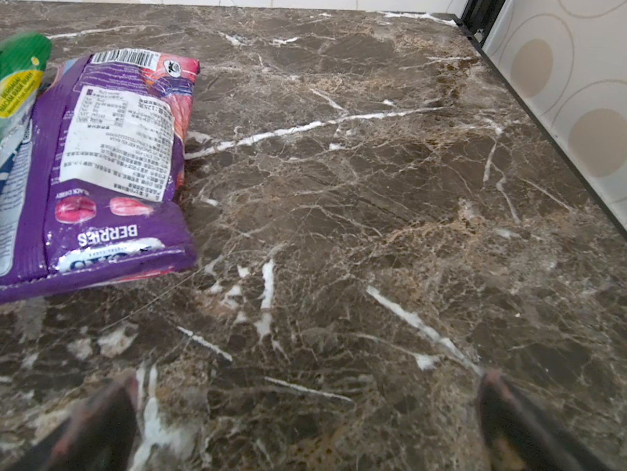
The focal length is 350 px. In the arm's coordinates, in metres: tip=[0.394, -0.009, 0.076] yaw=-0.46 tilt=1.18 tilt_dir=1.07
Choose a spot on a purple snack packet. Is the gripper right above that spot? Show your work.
Purple snack packet: at (86, 223)
Where the gripper would land: (288, 436)
Gap right in the picture ≈ -0.092 m
Gap up in the picture ≈ 0.068 m
Picture right, in the arm's axes = (cos(yaw), sin(yaw)) = (cos(-0.46), sin(-0.46)) = (0.896, -0.444)
Picture up, in the arm's axes = (-sin(yaw), cos(yaw)) = (0.444, 0.896)
Move = gap right * picture right + gap up * picture up = -0.092 * (0.896, -0.444) + 0.068 * (0.444, 0.896) = (-0.052, 0.102) m
Target = tip + move = (0.394, -0.009) + (-0.052, 0.102) = (0.342, 0.093) m
Length of the move = sqrt((-0.052)^2 + 0.102^2) = 0.114 m
Lined up (within 0.02 m)? 0.114 >= 0.02, so no
